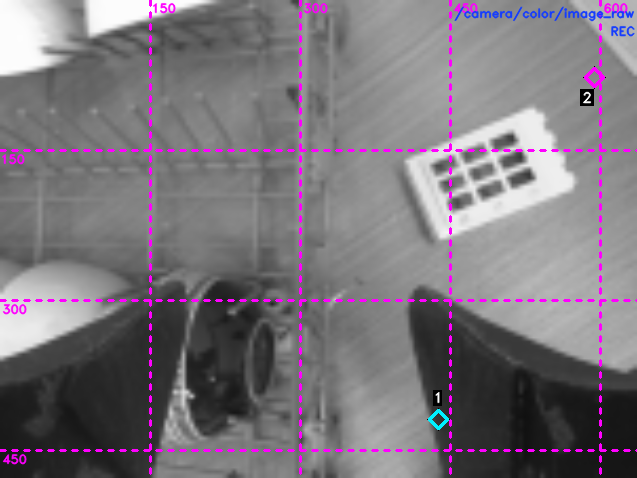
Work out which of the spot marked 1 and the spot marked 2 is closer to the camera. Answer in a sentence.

Of the two, the spot marked 1 and the spot marked 2, the one nearest the camera is the spot marked 1.

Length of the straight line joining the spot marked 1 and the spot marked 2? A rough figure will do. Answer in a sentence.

The straight-line distance between the spot marked 1 and the spot marked 2 is 13 inches.

